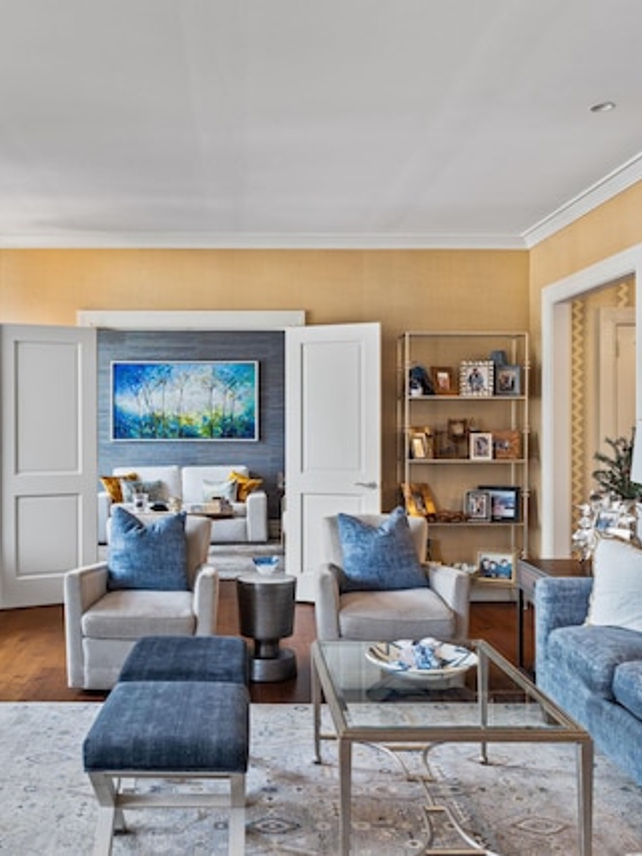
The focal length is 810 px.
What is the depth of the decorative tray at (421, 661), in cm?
289.5
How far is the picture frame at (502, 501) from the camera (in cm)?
603.9
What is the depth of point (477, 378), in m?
6.023
